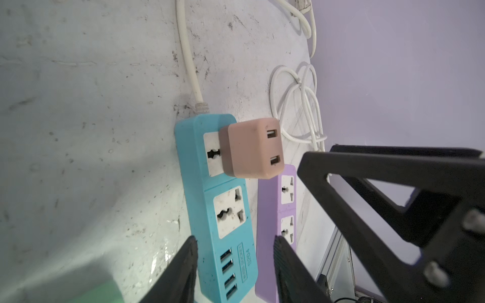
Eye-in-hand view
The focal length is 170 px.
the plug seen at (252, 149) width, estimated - 51 mm
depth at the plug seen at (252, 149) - 122 mm
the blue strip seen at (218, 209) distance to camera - 143 mm
